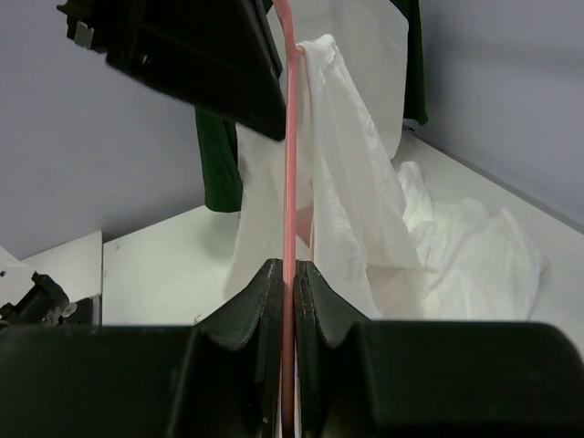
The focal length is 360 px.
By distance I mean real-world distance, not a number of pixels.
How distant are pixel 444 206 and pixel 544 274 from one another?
0.183 metres

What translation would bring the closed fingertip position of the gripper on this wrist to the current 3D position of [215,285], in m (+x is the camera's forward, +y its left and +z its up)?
(0.424, 0.116, -0.087)

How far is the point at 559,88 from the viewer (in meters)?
0.513

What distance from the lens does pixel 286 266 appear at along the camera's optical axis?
4.89 inches

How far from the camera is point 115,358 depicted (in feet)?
0.103

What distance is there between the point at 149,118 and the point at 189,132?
7.7cm

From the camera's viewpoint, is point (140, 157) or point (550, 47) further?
point (140, 157)

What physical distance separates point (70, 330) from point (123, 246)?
2.377ft

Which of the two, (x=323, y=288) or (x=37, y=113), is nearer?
(x=323, y=288)

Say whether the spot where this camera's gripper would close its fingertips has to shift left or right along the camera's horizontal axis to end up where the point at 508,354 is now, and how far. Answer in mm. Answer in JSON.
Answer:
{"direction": "right", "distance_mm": 19}

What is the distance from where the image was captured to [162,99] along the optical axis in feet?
2.119

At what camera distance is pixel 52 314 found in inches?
17.36

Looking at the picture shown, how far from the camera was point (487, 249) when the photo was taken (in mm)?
526

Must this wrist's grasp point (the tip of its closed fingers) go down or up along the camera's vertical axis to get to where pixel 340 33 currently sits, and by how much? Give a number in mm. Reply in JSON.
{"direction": "up", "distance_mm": 329}

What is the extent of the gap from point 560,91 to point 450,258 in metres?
0.288

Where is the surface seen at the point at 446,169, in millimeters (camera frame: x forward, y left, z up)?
(699, -308, 94)

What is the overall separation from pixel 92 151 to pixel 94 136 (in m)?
0.030

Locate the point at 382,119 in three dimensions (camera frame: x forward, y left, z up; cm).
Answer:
(69.8, -18.3, 19.2)

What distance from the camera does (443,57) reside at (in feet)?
2.265

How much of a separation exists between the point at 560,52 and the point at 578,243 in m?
0.270

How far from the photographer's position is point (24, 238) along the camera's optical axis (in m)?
0.691

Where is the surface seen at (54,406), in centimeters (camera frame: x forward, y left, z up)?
(2.9, 1.9, -1.5)

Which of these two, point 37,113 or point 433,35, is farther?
point 433,35

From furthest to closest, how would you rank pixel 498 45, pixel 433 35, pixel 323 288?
pixel 433 35
pixel 498 45
pixel 323 288

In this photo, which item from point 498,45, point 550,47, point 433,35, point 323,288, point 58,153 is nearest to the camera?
point 323,288

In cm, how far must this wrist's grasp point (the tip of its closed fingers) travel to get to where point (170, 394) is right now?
11.7

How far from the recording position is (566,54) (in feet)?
1.602
